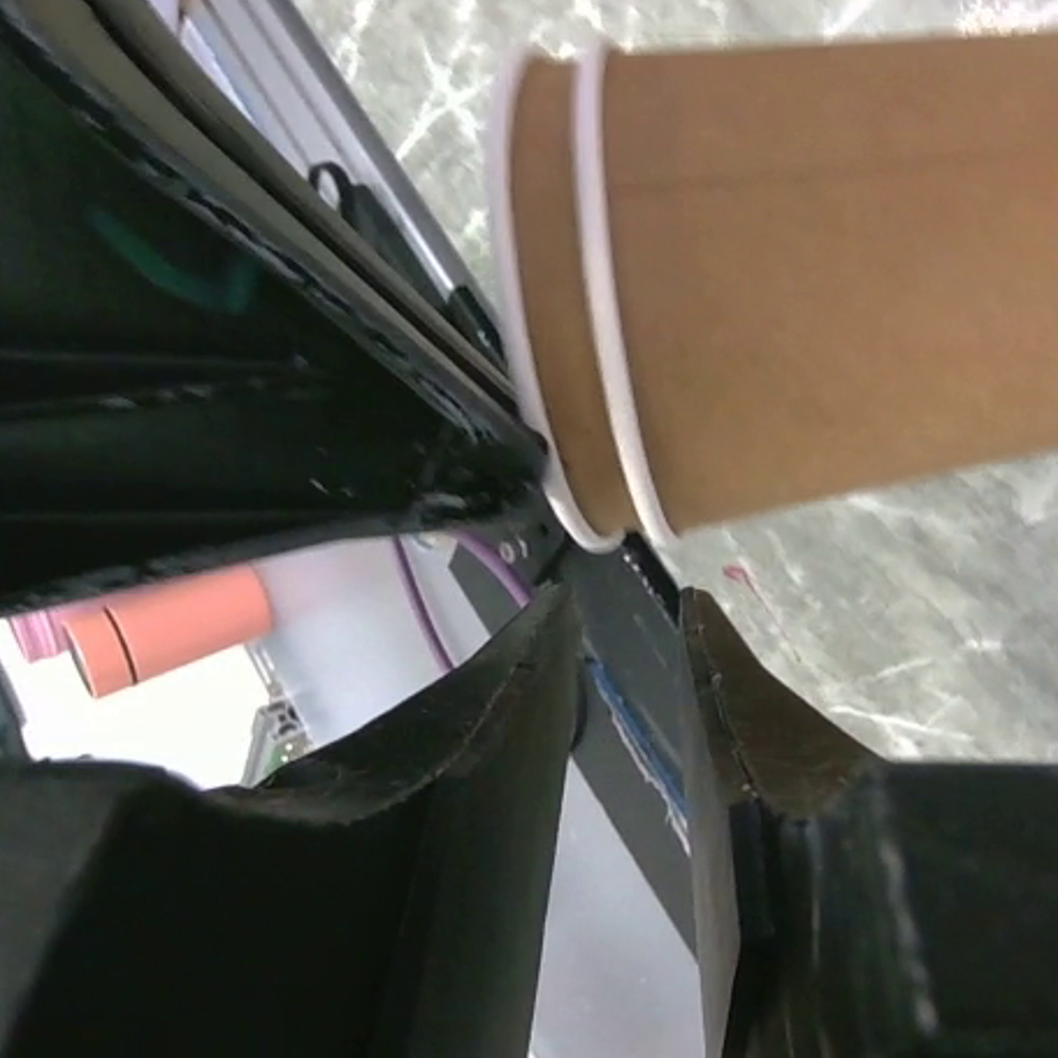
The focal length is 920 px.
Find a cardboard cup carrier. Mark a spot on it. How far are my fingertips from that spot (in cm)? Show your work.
Where the fingertips would meet: at (622, 609), depth ≈ 14.9 cm
Cardboard cup carrier: at (806, 274), depth ≈ 12.3 cm
Forward = object depth - fingertip depth = 12.3 - 14.9 = -2.6 cm
Right of the fingertips ≈ 2.6 cm
Down from the fingertips ≈ -4.8 cm
Distance = sqrt(forward^2 + right^2 + down^2) = sqrt((-2.6)^2 + 2.6^2 + (-4.8)^2) = 6.0 cm
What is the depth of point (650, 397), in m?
0.13
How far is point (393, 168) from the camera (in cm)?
40.7
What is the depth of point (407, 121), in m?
0.38
